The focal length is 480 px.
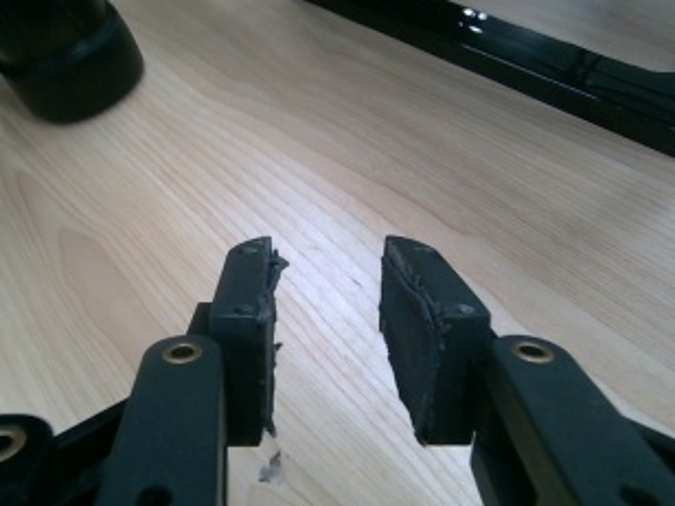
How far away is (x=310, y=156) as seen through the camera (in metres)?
0.236

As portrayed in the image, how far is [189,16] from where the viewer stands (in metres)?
0.312

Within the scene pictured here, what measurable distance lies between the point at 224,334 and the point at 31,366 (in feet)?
0.547

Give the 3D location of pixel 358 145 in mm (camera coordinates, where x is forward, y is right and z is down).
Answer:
(237, 10, -53)

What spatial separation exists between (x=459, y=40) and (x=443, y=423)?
223mm

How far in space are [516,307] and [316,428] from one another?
3.43 inches

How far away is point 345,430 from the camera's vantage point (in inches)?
6.66

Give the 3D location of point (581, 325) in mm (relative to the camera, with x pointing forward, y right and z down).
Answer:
(181, 88, 26)

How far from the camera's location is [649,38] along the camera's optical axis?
0.828 feet

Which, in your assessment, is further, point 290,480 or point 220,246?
point 220,246

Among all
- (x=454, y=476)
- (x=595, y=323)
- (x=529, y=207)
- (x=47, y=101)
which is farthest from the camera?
(x=47, y=101)

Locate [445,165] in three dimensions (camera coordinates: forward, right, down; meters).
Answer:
(0.225, 0.049, -0.040)

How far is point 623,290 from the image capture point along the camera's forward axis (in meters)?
0.186

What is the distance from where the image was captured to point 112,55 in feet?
0.849

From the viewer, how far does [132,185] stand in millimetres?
239

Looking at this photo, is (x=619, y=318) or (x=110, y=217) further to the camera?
(x=110, y=217)

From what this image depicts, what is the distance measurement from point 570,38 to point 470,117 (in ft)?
0.248

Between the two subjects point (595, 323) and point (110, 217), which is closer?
point (595, 323)

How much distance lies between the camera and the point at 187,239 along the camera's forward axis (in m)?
0.218

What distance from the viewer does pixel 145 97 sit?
0.900 feet

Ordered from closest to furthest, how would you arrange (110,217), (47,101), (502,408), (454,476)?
(502,408)
(454,476)
(110,217)
(47,101)

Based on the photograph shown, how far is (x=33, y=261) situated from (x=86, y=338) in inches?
2.27

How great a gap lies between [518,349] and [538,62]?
0.204m
